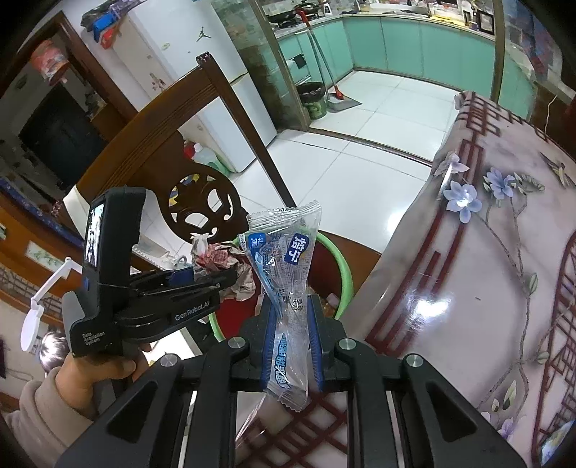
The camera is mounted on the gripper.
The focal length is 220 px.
Q1. Which one is more distant from the lens: the glossy floral covering at (468, 288) or the spot at (410, 215)?
A1. The spot at (410, 215), it's more distant.

Q2. Determine the distance from the glossy floral covering at (468, 288) to the spot at (242, 380).
A2. Roughly 233 mm.

Q3. In terms of distance from the camera, does the spot at (364, 119) exceed the spot at (378, 342)?
A3. yep

Q4. Checking: how far is the spot at (241, 118) from my camera right now?
A4. Maybe 388 mm.

Q5. Which sits in front relative to the camera, the spot at (242, 380) or the spot at (381, 349)?
A5. That's the spot at (242, 380).

